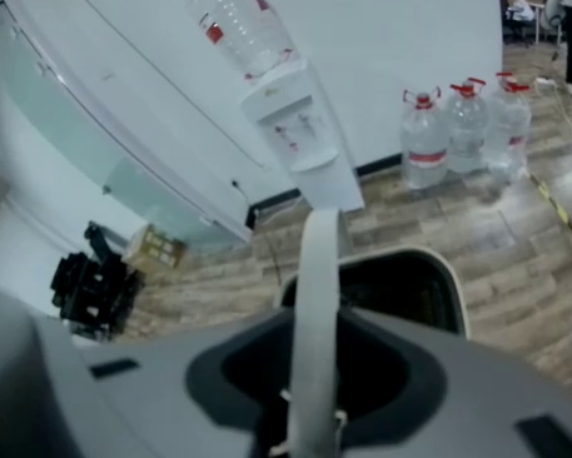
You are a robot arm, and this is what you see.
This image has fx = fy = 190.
For this image, determine the depth of the surface at (x=144, y=287). Use cm. Just the number.
214

Estimate the distance that separates the surface at (x=189, y=209) and the surface at (x=144, y=287). Use cm. Just the number.
178

Please tell me the depth of the surface at (x=461, y=170) as seen from the camera. Use cm. Just the number.
75

